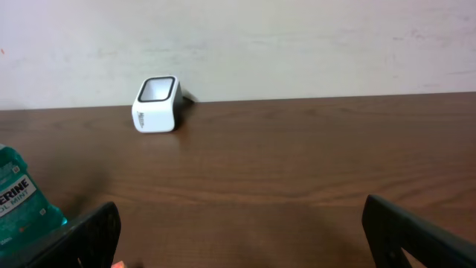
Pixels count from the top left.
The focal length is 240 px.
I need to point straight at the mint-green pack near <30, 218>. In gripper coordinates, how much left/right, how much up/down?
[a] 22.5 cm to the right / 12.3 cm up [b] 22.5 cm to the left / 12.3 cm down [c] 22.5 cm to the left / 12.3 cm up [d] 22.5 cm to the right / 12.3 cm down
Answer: [b]
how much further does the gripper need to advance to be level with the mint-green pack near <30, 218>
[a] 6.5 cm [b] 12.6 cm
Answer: [b]
